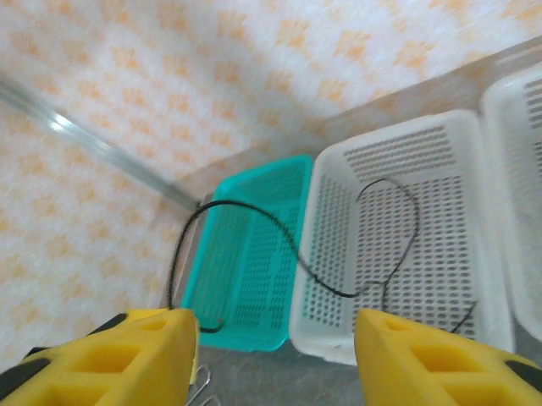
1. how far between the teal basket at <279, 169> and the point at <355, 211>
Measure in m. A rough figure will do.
0.17 meters.
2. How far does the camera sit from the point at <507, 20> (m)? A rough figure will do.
0.44 meters.
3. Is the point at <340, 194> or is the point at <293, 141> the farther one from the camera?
The point at <293, 141>.
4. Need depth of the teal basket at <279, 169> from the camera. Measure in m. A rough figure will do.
0.67 meters.
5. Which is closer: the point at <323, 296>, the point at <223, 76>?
The point at <323, 296>.
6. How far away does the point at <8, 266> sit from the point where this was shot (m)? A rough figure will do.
0.64 meters.
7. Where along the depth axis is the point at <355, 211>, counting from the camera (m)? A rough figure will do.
0.61 meters.
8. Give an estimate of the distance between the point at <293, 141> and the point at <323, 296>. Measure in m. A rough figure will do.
0.35 meters.
